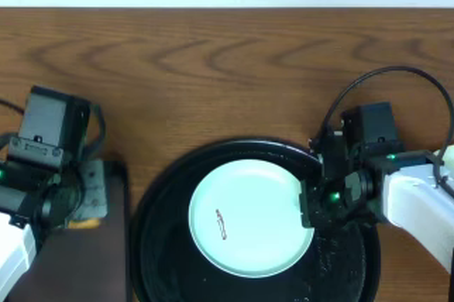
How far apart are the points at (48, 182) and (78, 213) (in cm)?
17.5
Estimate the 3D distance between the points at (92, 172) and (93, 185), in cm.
1.4
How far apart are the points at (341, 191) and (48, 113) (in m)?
0.406
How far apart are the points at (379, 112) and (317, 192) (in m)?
0.145
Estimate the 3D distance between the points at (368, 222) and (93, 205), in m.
0.388
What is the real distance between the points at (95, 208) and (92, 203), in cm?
0.5
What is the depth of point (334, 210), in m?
0.834
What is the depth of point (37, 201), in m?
0.512
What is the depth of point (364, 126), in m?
0.744
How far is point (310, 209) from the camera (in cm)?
84.6
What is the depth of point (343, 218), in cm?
83.6
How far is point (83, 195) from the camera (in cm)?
69.6
